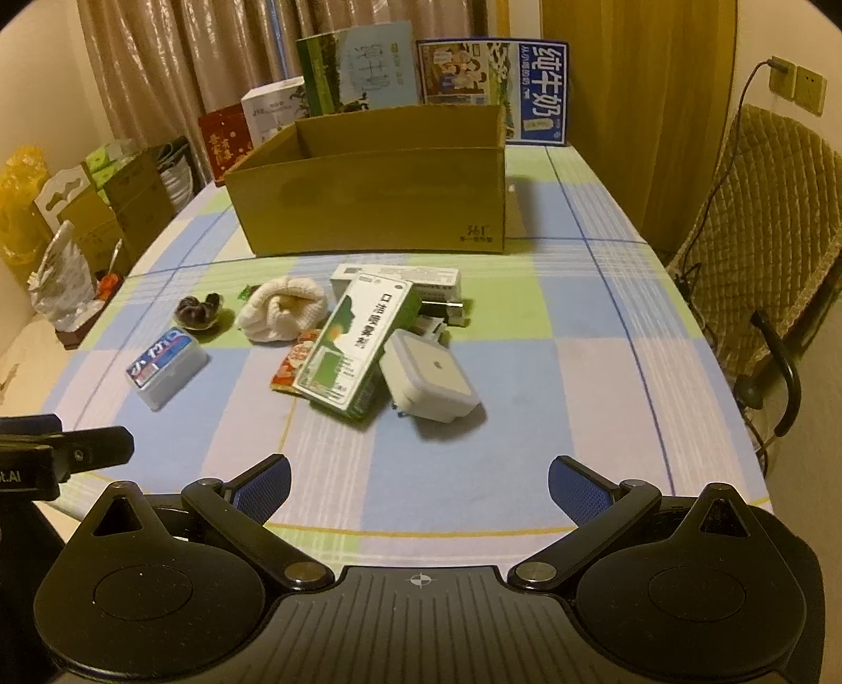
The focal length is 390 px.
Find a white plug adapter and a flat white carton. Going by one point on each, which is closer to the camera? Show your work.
White plug adapter: pixel (429, 382), depth ≈ 25.7 cm
Flat white carton: pixel (431, 281), depth ≈ 35.3 cm
Compare the depths: 25.7 < 35.3
Answer: white plug adapter
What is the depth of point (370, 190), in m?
0.395
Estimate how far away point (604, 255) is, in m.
0.419
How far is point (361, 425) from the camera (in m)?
0.301
